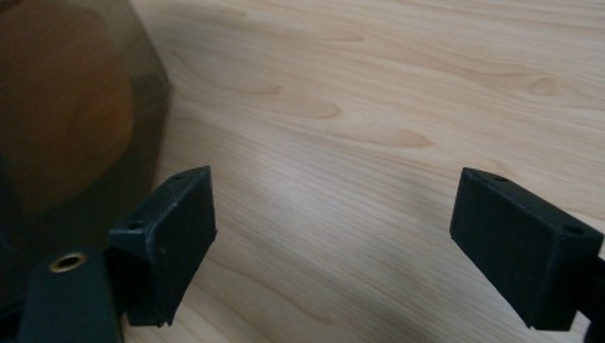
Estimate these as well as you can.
Going straight from the surface at (308, 123) to the surface at (354, 133) covers 26 mm.
Of the pair the surface at (37, 300) and the surface at (267, 323), the one farther out is the surface at (267, 323).
The surface at (387, 19) sits deeper in the scene than the surface at (308, 123), by 40 mm.
